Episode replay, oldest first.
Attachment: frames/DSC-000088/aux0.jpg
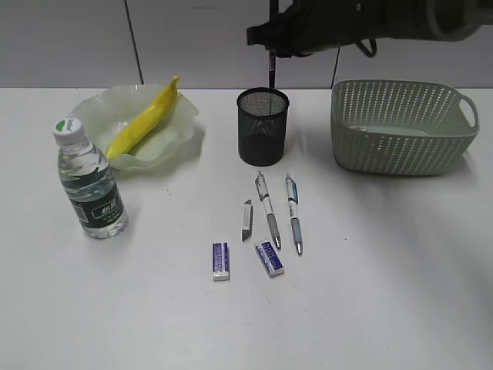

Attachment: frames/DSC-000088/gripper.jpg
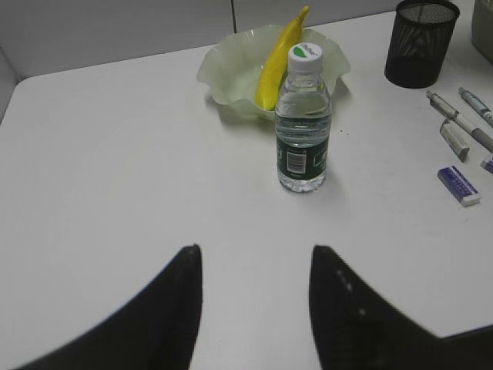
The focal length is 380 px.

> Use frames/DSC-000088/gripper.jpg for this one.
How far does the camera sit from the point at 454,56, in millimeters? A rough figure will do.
616mm
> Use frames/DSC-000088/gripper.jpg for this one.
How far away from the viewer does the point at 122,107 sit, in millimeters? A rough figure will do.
598mm
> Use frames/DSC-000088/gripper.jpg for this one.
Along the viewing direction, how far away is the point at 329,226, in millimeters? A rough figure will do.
417mm
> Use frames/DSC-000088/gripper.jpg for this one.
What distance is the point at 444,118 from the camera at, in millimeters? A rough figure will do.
520mm
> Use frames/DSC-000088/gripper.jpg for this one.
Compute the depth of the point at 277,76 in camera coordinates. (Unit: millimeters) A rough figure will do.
554mm
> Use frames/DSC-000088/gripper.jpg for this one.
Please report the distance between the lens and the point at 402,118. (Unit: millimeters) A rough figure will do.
526mm
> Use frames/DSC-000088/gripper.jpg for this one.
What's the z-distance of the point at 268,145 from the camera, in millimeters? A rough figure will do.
513mm
